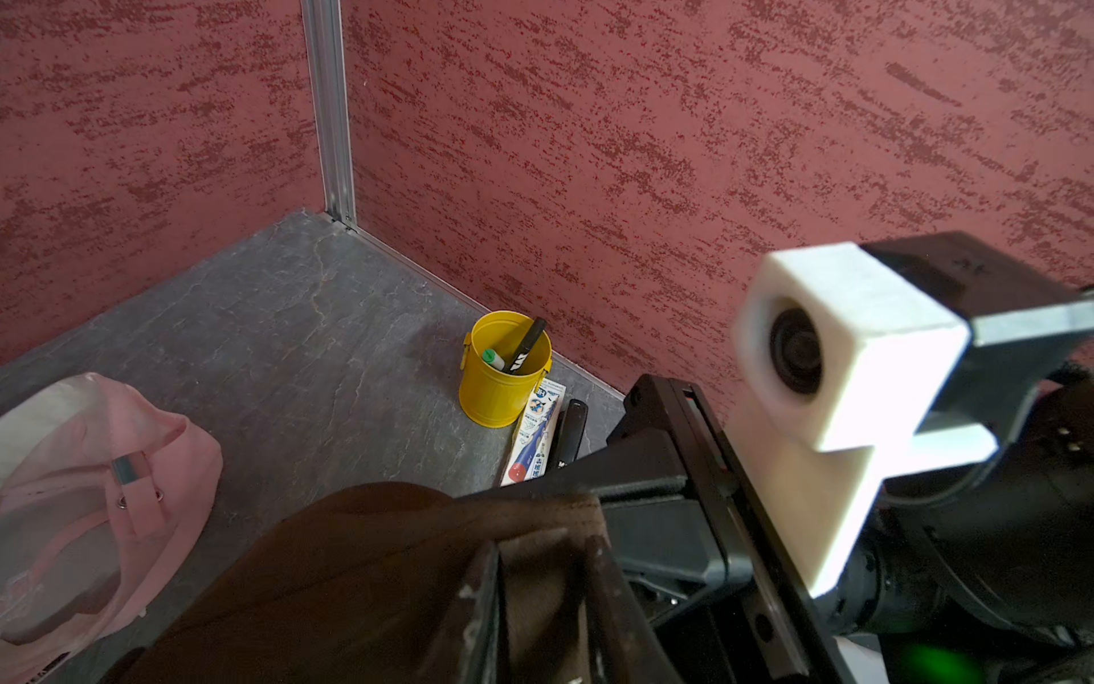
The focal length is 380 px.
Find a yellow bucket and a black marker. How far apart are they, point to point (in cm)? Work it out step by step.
Yellow bucket: pixel (496, 393), depth: about 44.9 cm
Black marker: pixel (533, 333), depth: about 46.4 cm
Difference across the image: about 7.8 cm
Depth difference = 46.4 - 44.9 = 1.5 cm
Distance = sqrt(difference across the image^2 + depth difference^2) = sqrt(7.8^2 + 1.5^2) = 7.9 cm
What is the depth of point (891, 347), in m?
0.062
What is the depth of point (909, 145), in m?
0.335
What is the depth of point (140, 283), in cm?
46.1
